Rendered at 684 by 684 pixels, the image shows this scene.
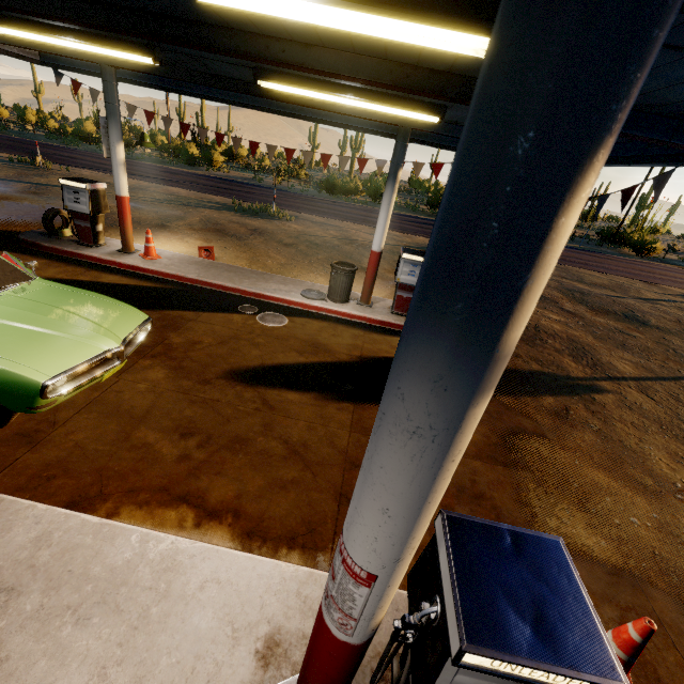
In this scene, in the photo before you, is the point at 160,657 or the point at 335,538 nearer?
the point at 160,657

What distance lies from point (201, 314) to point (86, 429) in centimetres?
340

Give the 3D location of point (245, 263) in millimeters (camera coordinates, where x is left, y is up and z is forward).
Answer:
(2905, 2360, 10273)

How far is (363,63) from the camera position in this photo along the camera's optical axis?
11.8 ft

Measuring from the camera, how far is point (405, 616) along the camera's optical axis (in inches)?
69.2

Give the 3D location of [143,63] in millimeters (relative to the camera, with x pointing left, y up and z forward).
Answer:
(3992, 5606, 6887)

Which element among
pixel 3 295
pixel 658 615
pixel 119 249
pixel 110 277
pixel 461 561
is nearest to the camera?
pixel 461 561

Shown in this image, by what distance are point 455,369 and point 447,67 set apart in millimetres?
3924

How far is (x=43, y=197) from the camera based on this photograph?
1266 cm

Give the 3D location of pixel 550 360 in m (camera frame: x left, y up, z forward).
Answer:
(-5.02, -0.45, 8.21)

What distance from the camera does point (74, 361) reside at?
379 centimetres

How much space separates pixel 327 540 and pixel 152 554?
1560 millimetres

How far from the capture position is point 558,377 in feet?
24.5

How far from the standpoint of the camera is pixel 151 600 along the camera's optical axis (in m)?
2.57

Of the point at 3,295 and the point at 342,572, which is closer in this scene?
the point at 342,572

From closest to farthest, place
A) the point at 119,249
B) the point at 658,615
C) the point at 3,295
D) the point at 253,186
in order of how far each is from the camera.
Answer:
the point at 658,615
the point at 3,295
the point at 119,249
the point at 253,186

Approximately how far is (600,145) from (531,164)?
0.38ft

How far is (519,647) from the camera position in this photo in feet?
4.60

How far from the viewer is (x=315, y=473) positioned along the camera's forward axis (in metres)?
4.10

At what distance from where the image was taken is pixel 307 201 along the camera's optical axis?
22.3m

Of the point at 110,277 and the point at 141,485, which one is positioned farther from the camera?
the point at 110,277

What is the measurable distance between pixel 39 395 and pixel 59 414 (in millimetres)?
802

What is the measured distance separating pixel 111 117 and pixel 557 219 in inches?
387
